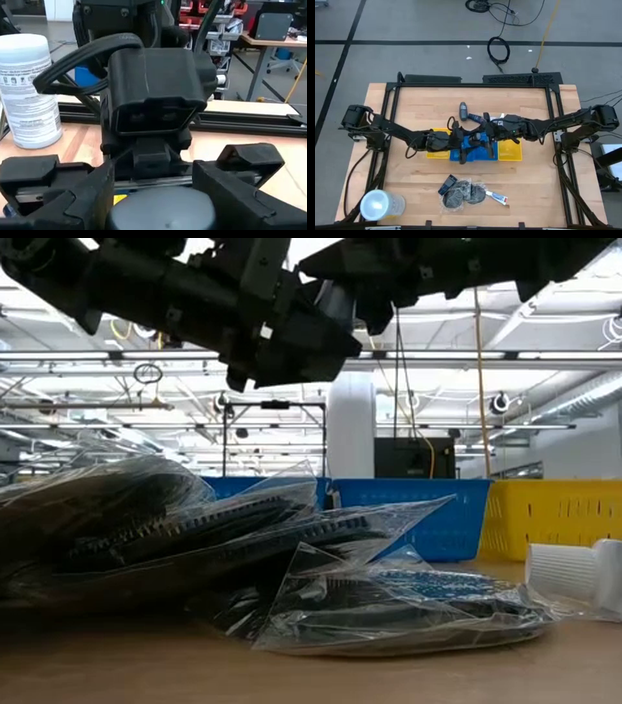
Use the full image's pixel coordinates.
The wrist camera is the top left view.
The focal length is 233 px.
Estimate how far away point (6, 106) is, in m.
0.45
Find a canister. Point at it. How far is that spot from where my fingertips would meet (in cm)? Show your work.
Where the fingertips would meet: at (152, 170), depth ≈ 10.9 cm
Canister: at (24, 90), depth ≈ 42.0 cm
Ahead = object depth - fingertip depth = 42.0 - 10.9 = 31.1 cm
Right of the fingertips ≈ -20.1 cm
Down from the fingertips ≈ -9.2 cm
Distance = √(ahead² + right² + down²) = √(31.1² + (-20.1)² + (-9.2)²) = 38.2 cm
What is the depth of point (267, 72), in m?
3.38
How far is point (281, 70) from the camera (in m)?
3.52
